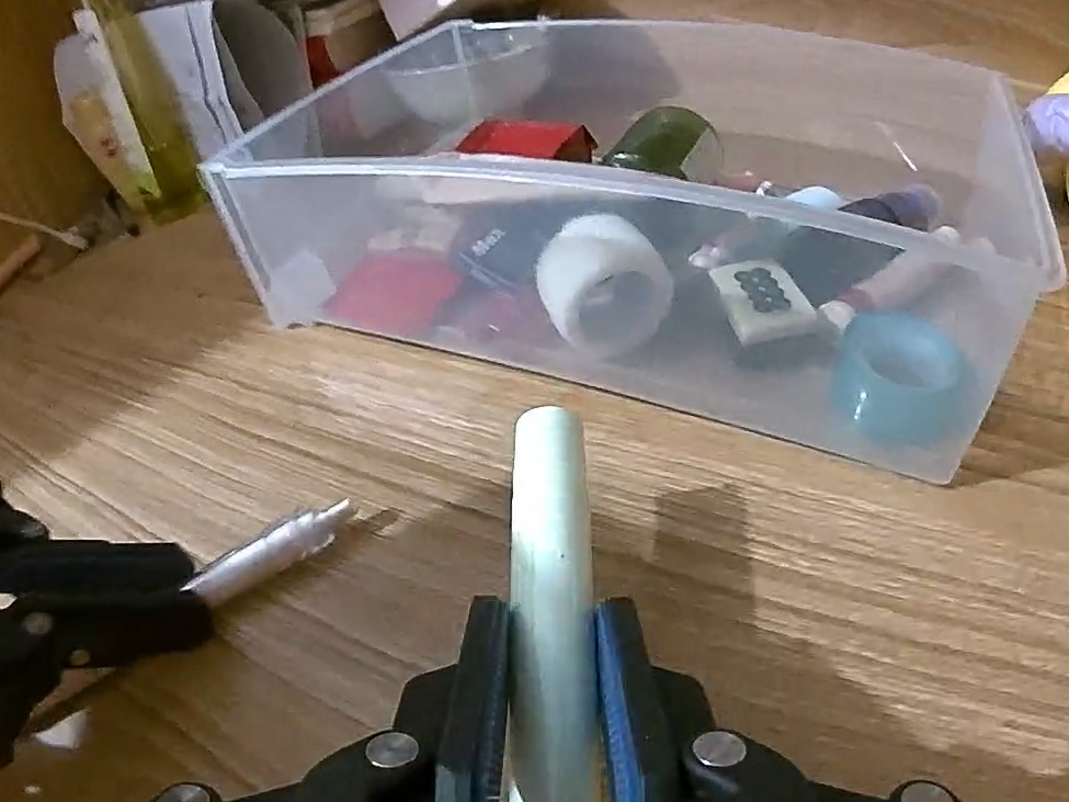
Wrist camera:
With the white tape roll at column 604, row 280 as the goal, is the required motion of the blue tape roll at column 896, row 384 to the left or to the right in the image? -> Left
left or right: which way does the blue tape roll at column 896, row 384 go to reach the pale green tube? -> Left
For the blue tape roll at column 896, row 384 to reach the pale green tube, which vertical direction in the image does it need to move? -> Down
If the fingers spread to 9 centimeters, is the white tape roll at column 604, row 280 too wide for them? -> Nope
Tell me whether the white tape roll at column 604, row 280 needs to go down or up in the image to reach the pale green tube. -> Down
